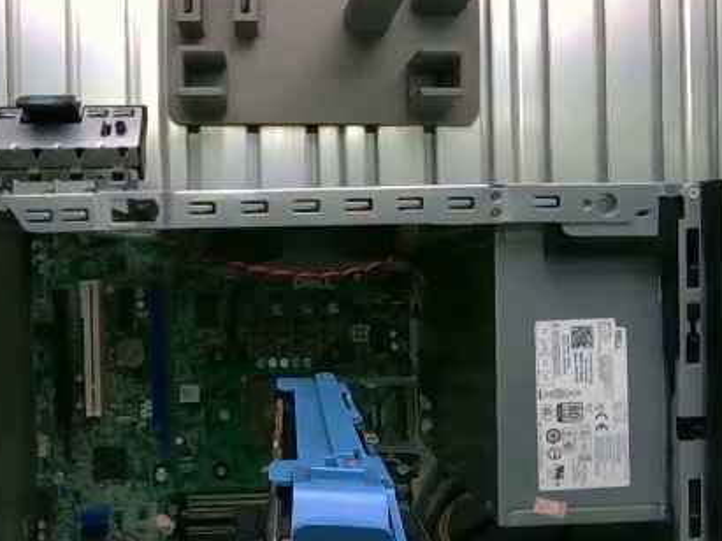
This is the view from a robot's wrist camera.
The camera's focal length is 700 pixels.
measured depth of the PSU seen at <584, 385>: 32.7 cm
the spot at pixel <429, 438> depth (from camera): 43.3 cm
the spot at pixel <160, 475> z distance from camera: 43.3 cm
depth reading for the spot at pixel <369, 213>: 29.6 cm
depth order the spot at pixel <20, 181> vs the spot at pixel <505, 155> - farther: the spot at pixel <505, 155>
